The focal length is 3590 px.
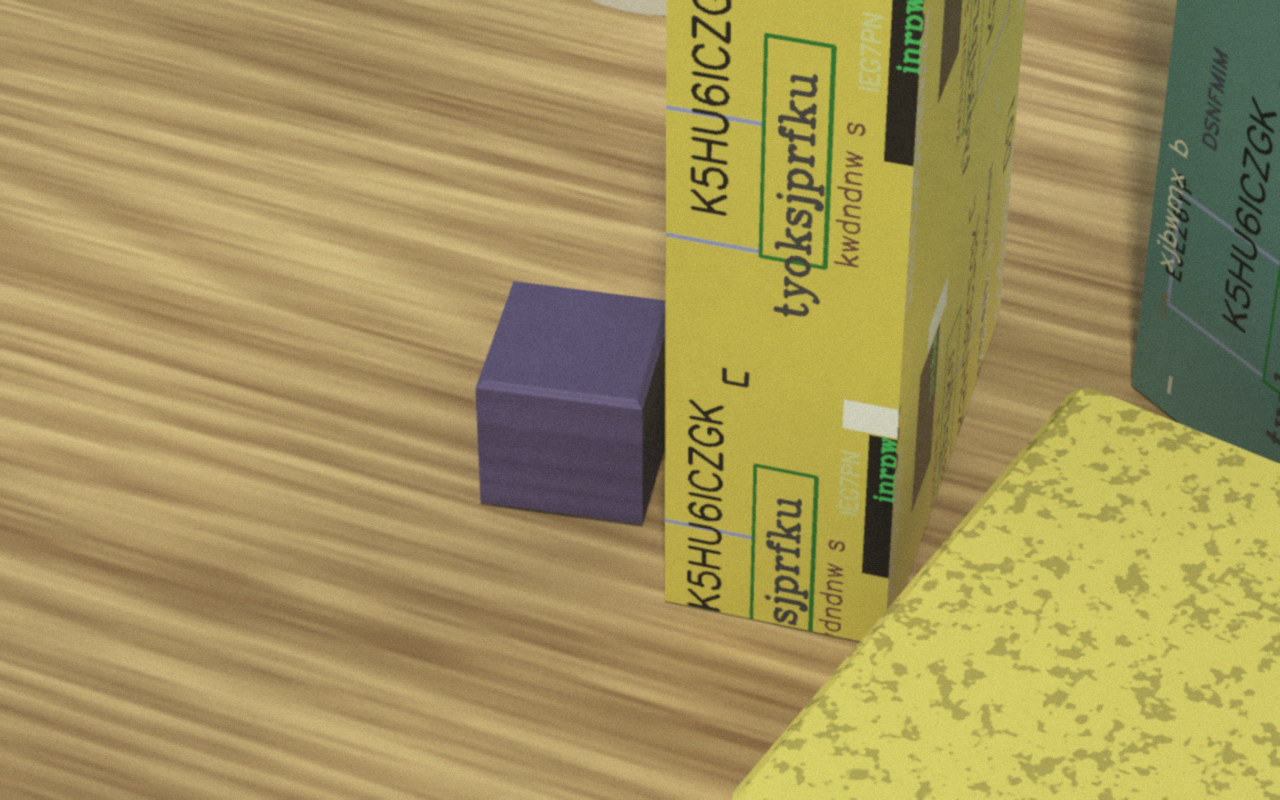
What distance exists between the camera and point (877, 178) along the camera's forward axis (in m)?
0.508

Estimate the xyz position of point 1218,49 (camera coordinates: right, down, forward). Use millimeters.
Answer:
(90, -55, 559)

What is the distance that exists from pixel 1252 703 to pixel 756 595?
3.60 inches

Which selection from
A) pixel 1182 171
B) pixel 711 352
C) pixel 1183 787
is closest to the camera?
pixel 1183 787

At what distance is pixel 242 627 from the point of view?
1.881 feet

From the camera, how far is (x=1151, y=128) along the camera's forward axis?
0.671m

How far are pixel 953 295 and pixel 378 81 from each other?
0.517 feet

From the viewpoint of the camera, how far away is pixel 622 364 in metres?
0.579

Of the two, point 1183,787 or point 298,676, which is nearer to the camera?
point 1183,787

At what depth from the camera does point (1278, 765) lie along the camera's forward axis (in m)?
0.501

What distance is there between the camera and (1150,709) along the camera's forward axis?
1.672ft

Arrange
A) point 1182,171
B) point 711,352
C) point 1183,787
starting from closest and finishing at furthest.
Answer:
point 1183,787 < point 711,352 < point 1182,171

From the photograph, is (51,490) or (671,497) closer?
(671,497)

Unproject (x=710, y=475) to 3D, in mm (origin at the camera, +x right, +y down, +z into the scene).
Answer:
(11, 12, 556)

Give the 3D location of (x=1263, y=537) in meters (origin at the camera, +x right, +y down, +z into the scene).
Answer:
(0.093, 0.021, 0.536)

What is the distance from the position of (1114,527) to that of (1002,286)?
0.107m

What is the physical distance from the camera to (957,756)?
0.503 m

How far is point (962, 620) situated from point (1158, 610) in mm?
29

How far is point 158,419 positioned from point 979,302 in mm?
141

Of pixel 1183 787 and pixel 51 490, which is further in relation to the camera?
pixel 51 490

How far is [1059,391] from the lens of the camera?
0.616m

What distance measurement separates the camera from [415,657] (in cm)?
56.8

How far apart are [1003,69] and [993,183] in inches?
0.89
